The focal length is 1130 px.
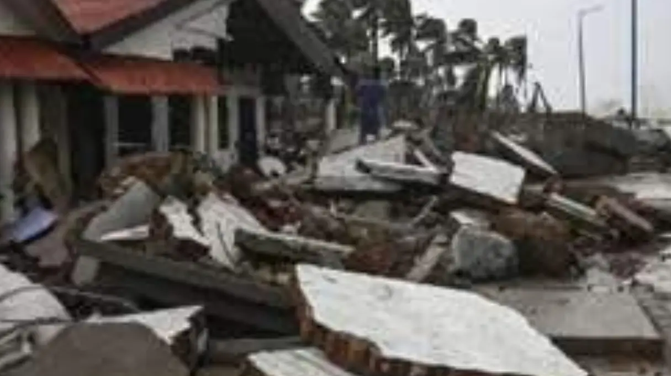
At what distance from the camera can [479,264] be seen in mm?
9787

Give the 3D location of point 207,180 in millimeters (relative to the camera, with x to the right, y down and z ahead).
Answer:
(-1173, -66, 10372)

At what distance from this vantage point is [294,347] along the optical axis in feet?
20.8

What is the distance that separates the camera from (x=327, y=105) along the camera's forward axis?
96.3 feet

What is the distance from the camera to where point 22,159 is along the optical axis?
1392 centimetres

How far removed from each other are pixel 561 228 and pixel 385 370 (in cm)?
635

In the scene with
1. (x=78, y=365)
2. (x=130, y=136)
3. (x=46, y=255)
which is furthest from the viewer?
(x=130, y=136)

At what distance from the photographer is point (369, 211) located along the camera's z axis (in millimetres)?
13020

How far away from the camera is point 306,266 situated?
6.89m

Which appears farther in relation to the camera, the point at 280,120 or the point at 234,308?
the point at 280,120

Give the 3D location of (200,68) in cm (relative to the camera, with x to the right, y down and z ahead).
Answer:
(-229, -203, 1922)

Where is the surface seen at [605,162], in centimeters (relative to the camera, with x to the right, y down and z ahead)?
(547, -53, 2294)

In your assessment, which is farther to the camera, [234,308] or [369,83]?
[369,83]

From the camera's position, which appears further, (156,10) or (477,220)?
(156,10)

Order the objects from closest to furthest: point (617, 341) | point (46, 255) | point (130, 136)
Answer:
point (617, 341) → point (46, 255) → point (130, 136)

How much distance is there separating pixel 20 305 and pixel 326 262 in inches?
83.6

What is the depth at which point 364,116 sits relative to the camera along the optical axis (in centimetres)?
2144

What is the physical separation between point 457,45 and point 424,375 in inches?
2117

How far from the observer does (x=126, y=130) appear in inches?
732

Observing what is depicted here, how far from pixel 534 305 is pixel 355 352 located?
3562 millimetres

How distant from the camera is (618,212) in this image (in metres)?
12.8

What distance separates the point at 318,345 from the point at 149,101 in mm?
13740

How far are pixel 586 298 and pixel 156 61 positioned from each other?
10.4m
